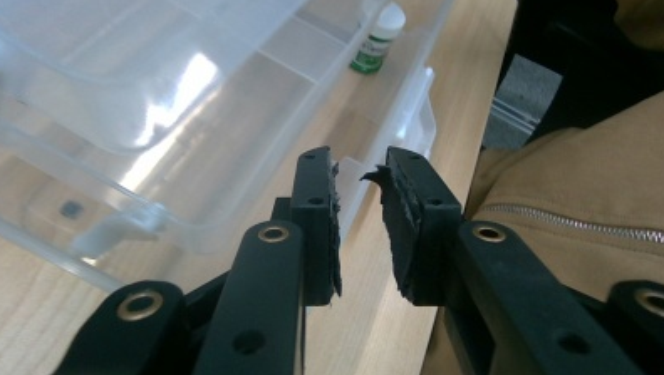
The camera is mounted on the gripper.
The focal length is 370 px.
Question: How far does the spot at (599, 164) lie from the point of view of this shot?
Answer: approx. 10.3 inches

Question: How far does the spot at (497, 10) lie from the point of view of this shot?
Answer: approx. 18.1 inches

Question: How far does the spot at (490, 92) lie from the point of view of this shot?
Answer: approx. 15.1 inches

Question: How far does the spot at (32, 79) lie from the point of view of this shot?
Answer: approx. 10.3 inches

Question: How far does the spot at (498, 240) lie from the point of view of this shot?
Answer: approx. 2.9 inches

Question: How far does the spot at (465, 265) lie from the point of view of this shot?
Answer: approx. 2.8 inches

